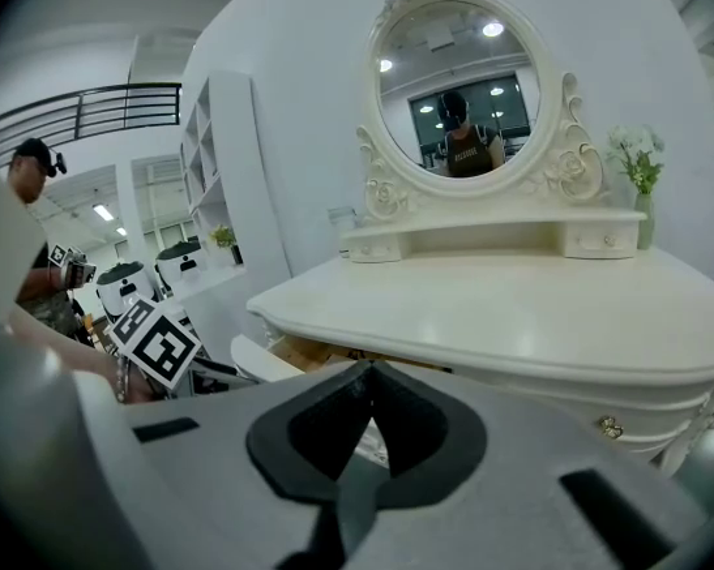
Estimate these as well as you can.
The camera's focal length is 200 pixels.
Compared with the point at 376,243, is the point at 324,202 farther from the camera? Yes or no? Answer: Yes.
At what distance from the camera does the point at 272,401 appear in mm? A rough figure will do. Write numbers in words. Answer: Seventy millimetres.
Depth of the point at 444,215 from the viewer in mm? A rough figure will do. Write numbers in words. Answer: Four hundred eighty-six millimetres.
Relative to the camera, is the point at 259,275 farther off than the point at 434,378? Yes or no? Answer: Yes.
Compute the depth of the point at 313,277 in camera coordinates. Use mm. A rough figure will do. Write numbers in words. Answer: Five hundred sixty-six millimetres.
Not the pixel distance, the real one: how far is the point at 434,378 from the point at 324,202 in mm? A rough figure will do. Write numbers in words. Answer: Eight hundred twelve millimetres.
